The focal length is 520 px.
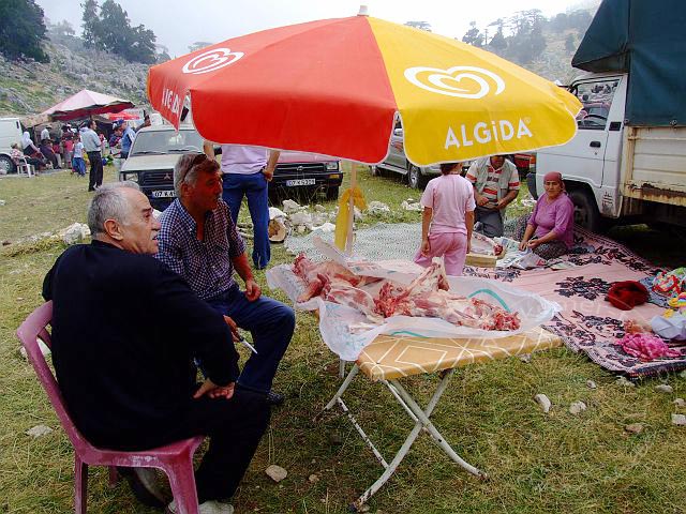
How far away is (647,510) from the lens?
2.54 metres

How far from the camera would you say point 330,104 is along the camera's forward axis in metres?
1.80

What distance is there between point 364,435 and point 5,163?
21799 mm

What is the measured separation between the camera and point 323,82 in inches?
73.7

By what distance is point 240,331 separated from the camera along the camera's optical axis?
4.57 meters

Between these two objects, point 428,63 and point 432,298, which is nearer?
point 428,63

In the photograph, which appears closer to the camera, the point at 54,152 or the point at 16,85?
the point at 54,152

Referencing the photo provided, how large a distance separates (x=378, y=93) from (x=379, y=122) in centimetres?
14

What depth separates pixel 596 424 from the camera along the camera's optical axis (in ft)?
10.5

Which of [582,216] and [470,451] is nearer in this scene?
[470,451]

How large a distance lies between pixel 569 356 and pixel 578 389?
20.0 inches

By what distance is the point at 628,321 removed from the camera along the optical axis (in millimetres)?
4438

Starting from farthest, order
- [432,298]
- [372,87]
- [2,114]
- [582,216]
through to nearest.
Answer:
[2,114]
[582,216]
[432,298]
[372,87]

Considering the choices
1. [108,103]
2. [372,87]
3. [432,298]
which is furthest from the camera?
[108,103]

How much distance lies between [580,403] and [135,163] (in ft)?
25.8

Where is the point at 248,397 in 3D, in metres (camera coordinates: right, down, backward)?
(-0.44, 0.65, -2.38)

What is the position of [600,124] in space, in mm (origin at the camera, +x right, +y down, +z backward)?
(3110, -1597, -6266)

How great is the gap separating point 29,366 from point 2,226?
7215 millimetres

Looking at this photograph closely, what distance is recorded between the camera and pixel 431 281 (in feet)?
9.41

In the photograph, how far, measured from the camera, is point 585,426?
3193 mm

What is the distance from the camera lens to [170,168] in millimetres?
8422

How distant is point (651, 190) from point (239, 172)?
444cm

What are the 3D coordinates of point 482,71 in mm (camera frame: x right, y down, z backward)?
(581, -773, -2158)
